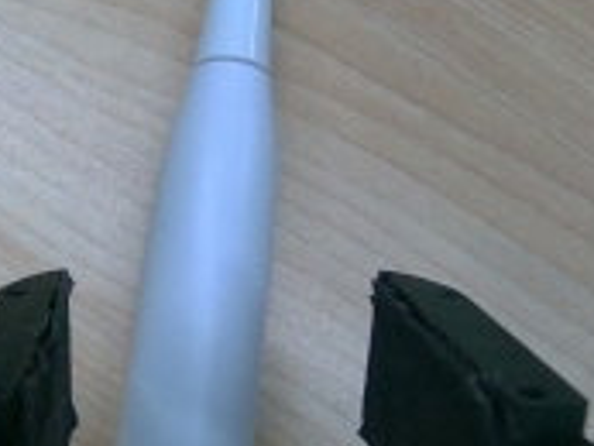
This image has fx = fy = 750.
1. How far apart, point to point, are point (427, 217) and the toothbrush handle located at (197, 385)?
Around 2.5 inches
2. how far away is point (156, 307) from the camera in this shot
Around 5.4 inches
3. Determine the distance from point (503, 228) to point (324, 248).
Around 1.5 inches
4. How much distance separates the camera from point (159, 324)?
Around 5.3 inches
